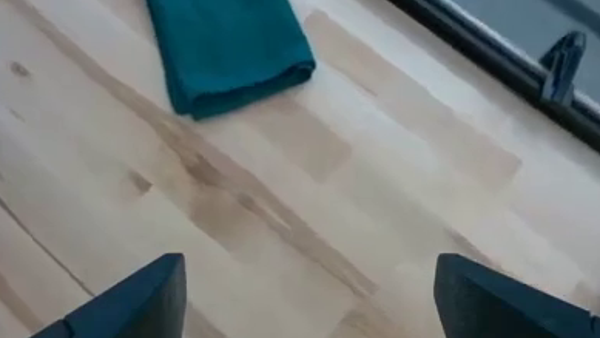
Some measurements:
<question>How far apart, point to point, are the surface at (84, 31) and the surface at (185, 232)?
A) 7.4 cm
B) 20.0 cm
C) 4.5 cm
D) 12.2 cm</question>
<answer>B)</answer>
<question>Can you tell how much farther the camera is from the surface at (577, 57) than from the surface at (262, 310)?
A) 12.3 cm
B) 6.8 cm</question>
<answer>B)</answer>
<question>camera to the surface at (309, 283) distance pls
A) 36.5 cm
B) 52.1 cm
C) 25.6 cm</question>
<answer>A)</answer>
<question>Estimate the camera's range to the surface at (185, 232).
A) 25.5 cm
B) 17.6 cm
C) 36.9 cm</question>
<answer>C)</answer>
<question>Camera distance of the surface at (84, 31)?
A) 20.0 cm
B) 42.6 cm</question>
<answer>B)</answer>
<question>Checking: how far is the surface at (577, 57) from the surface at (443, 215)?
A) 17.2 cm
B) 36.0 cm</question>
<answer>A)</answer>
<question>Tell me the distance from the viewpoint to the surface at (554, 184).
A) 22.2 cm
B) 41.9 cm</question>
<answer>B)</answer>
<question>I want to know how far the surface at (262, 310) is from the surface at (309, 283).
A) 3.9 cm
B) 7.5 cm
C) 14.4 cm</question>
<answer>A)</answer>
